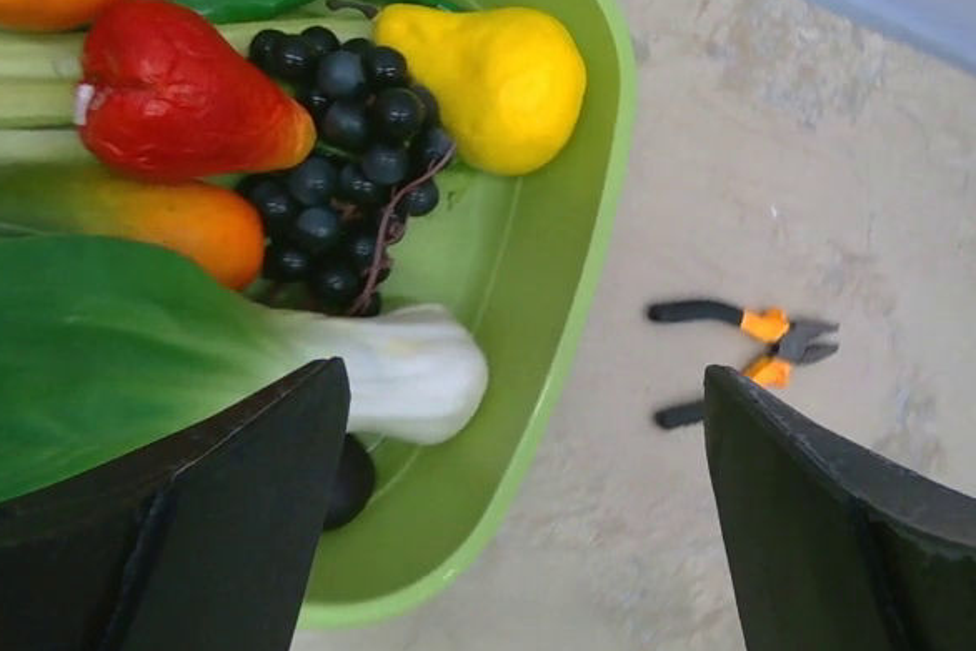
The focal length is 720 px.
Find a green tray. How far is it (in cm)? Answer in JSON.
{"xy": [585, 223], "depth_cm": 30.0}
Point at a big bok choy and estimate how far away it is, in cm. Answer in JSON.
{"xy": [94, 373], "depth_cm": 17.8}
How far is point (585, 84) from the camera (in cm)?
30.6
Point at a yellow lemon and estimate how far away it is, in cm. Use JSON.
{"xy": [502, 82], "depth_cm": 28.0}
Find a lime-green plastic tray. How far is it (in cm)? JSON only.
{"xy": [577, 273], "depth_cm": 29.4}
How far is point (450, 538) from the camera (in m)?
0.269
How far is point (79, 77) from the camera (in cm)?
24.5
